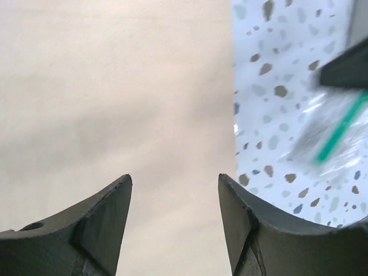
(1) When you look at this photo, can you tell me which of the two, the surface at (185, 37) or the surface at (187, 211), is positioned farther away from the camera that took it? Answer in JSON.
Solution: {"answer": "surface at (187, 211)"}
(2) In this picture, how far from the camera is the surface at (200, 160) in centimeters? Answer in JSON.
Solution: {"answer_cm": 28.2}
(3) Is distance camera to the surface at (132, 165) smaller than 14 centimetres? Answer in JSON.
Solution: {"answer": false}
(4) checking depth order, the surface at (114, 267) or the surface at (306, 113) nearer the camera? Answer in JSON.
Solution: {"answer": "surface at (114, 267)"}
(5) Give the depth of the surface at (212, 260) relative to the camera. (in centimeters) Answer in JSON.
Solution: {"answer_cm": 31.6}
